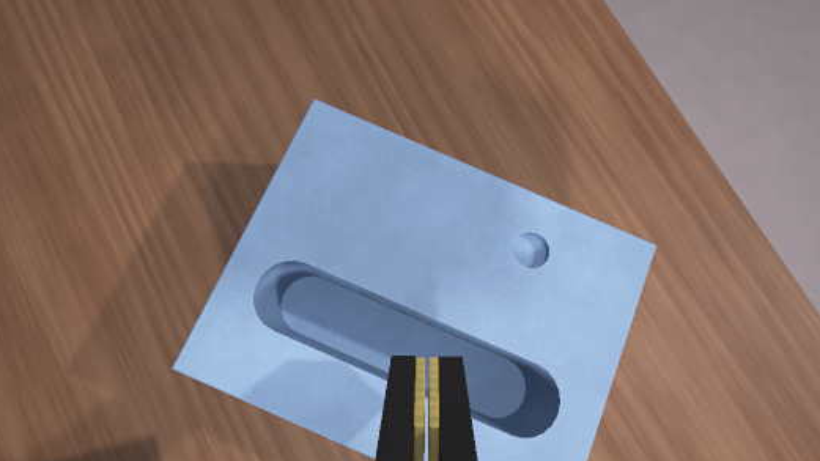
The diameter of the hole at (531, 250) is 0.013 m.
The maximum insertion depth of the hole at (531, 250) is 0.004 m.
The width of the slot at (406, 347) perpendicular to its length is 0.025 m.
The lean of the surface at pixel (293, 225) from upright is 90 deg.
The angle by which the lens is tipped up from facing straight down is 13 deg.
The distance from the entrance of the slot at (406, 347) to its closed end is 0.041 m.
